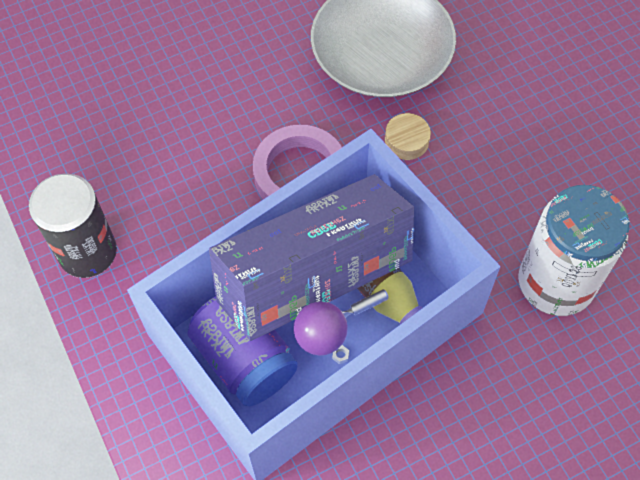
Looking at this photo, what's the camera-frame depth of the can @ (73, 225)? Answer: Approximately 0.963 metres
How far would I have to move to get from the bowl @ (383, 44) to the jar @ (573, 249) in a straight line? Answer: Approximately 0.414 metres
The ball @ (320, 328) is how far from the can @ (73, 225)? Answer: Approximately 0.269 metres
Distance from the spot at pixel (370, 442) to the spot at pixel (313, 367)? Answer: Approximately 0.098 metres
